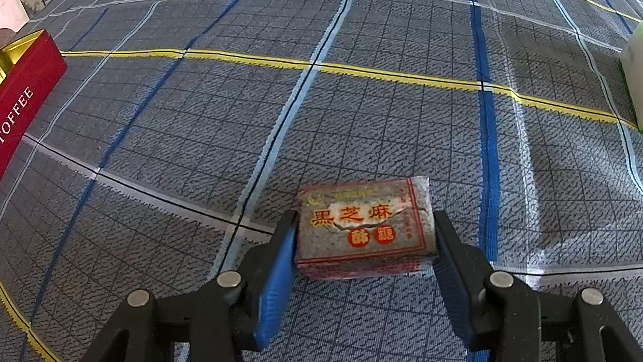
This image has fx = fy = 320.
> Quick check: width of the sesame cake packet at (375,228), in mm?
About 47mm across.
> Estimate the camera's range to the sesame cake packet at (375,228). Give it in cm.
10.3cm from the camera.
